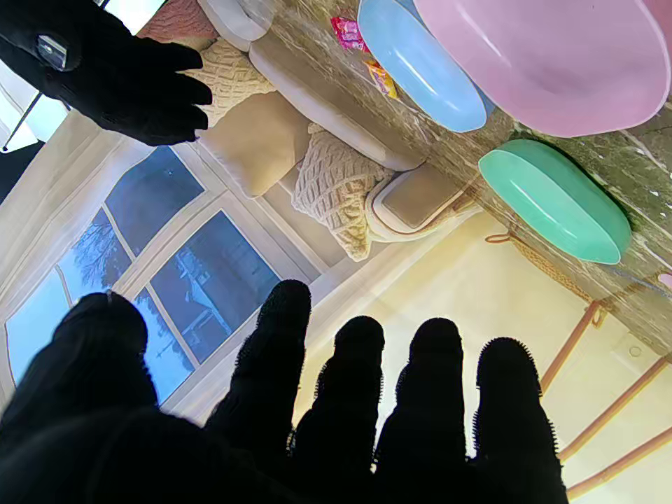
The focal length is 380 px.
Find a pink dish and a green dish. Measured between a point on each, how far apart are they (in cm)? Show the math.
Pink dish: pixel (575, 61), depth: about 18.5 cm
Green dish: pixel (531, 176), depth: about 29.7 cm
Gap across the image: about 5.5 cm
Depth gap = 29.7 - 18.5 = 11.2 cm
Distance = sqrt(gap across the image^2 + depth gap^2) = sqrt(5.5^2 + 11.2^2) = 12.5 cm
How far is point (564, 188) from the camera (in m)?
0.269
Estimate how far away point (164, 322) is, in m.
0.736
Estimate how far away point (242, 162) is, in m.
0.792
